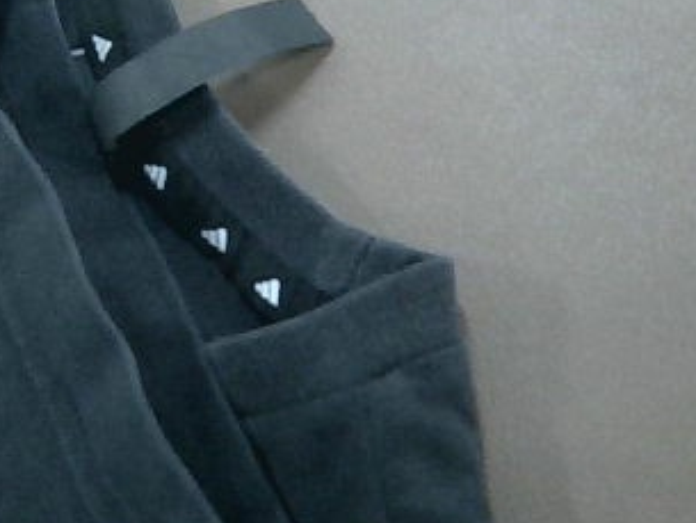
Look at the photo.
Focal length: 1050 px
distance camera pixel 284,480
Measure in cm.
18.1 cm
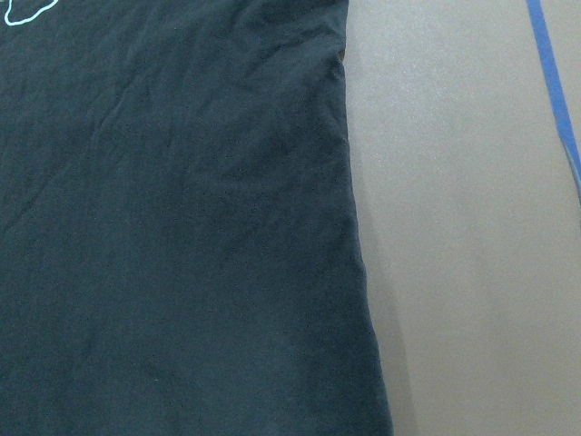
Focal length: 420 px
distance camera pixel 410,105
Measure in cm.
30.4 cm
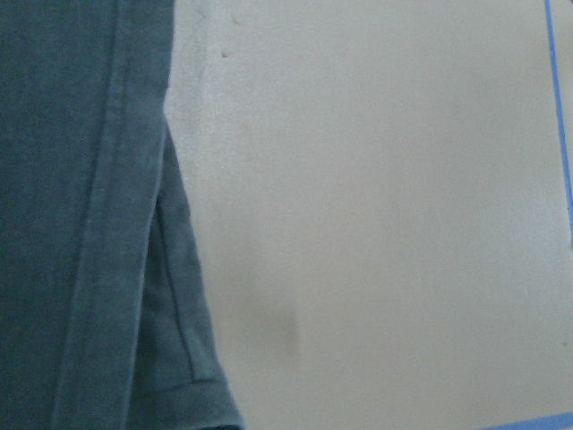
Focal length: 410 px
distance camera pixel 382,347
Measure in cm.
21.8 cm
